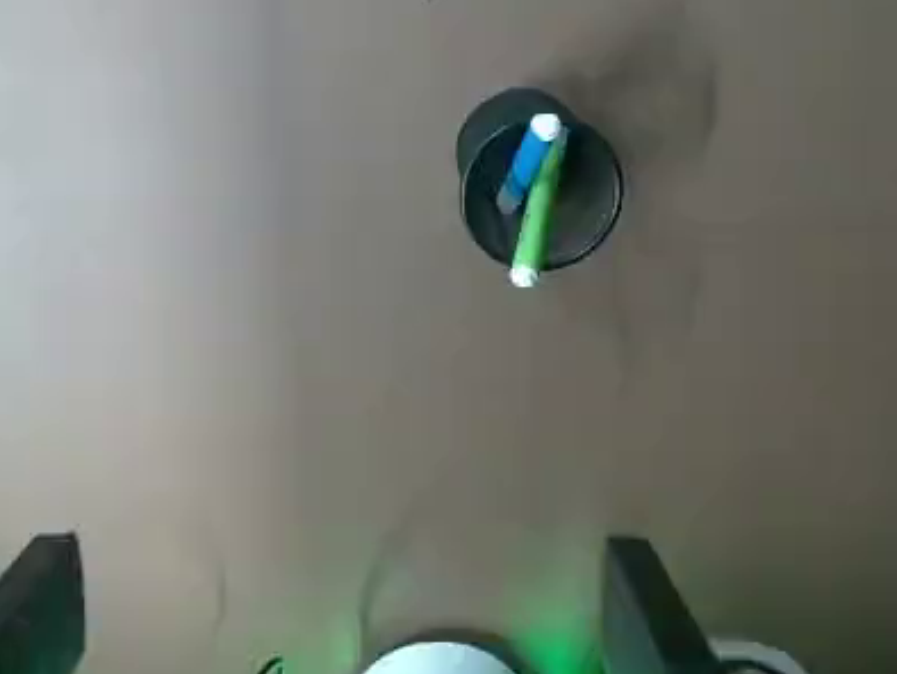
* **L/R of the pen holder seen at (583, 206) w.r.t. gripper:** right
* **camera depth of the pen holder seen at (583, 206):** 50.0 cm
